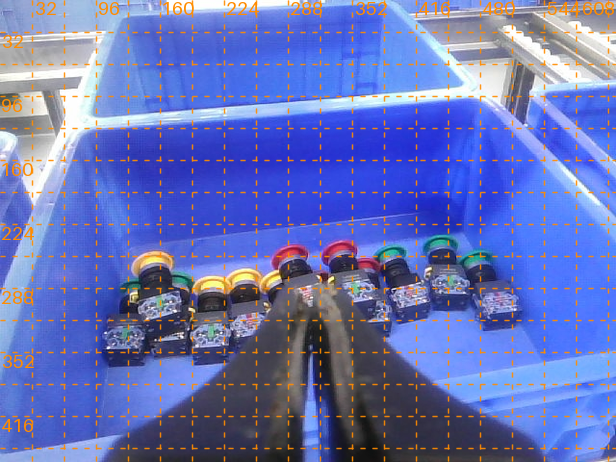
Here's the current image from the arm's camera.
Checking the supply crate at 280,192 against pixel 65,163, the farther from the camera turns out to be the supply crate at 280,192.
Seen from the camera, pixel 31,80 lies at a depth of 101.2 centimetres.
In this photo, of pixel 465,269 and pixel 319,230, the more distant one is pixel 319,230.
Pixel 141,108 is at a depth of 72.6 centimetres.
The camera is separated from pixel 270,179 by 52.0 centimetres.
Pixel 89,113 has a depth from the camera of 47.9 centimetres.
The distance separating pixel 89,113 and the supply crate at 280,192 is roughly 21.1 centimetres.
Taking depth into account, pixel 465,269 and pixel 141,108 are 52.6 centimetres apart.
